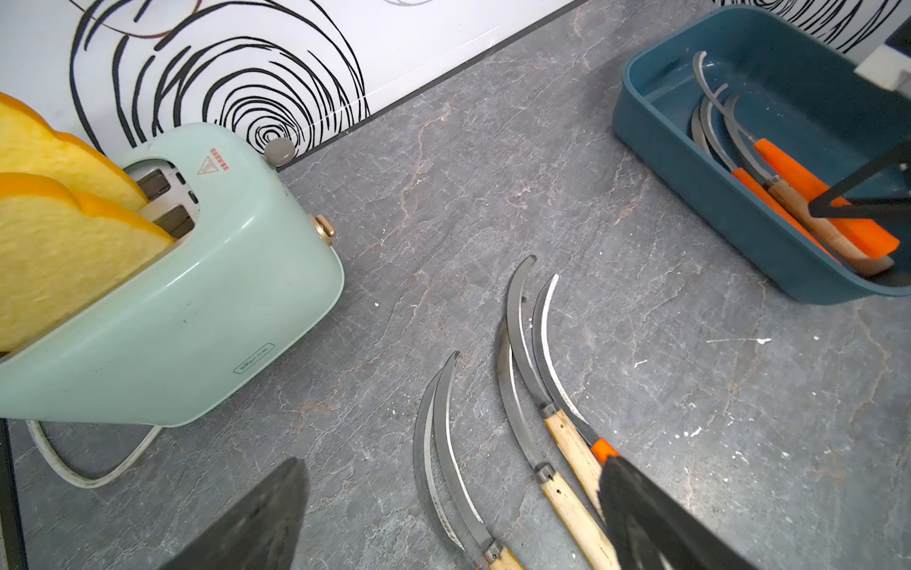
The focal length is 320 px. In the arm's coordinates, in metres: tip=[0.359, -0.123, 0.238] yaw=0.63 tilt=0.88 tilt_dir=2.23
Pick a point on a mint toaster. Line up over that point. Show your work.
Mint toaster: at (197, 296)
Spot straight below the gripper: (459, 446)
Error right in the picture ≈ -0.177 m
Error up in the picture ≈ 0.090 m
Picture right, in the arm's axes = (cos(yaw), sin(yaw)) = (cos(0.63), sin(0.63)) = (0.808, 0.589)
Picture up, in the arm's axes = (-sin(yaw), cos(yaw)) = (-0.589, 0.808)
Move = error right × picture right + error up × picture up = -0.177 × (0.808, 0.589) + 0.090 × (-0.589, 0.808) = (-0.196, -0.032) m
New position = tip + move = (0.359, -0.123) + (-0.196, -0.032) = (0.163, -0.155) m
Distance to move = √((-0.196)² + (-0.032)²) = 0.199 m
Already lined up (within 0.02 m)? 0.199 ≥ 0.02, so no
